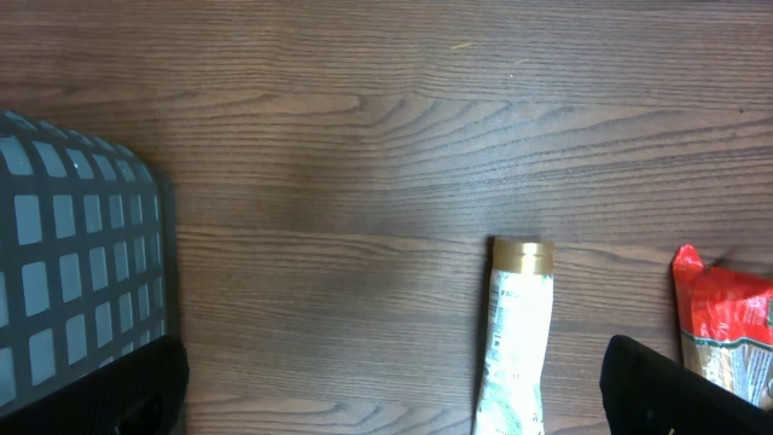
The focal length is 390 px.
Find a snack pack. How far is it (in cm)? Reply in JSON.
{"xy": [722, 296], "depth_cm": 32.7}
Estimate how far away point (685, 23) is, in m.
0.337
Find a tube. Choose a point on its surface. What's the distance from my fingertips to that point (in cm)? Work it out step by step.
Where the fingertips would meet: at (384, 357), depth ≈ 9.5 cm
Tube: at (509, 412), depth ≈ 32.3 cm
Ahead = object depth - fingertip depth = 32.3 - 9.5 = 22.8 cm
Right of the fingertips ≈ 10.1 cm
Down from the fingertips ≈ 12.7 cm
Total distance = √(ahead² + right² + down²) = √(22.8² + 10.1² + 12.7²) = 28.0 cm
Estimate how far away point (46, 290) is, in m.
0.210
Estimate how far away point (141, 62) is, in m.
0.360
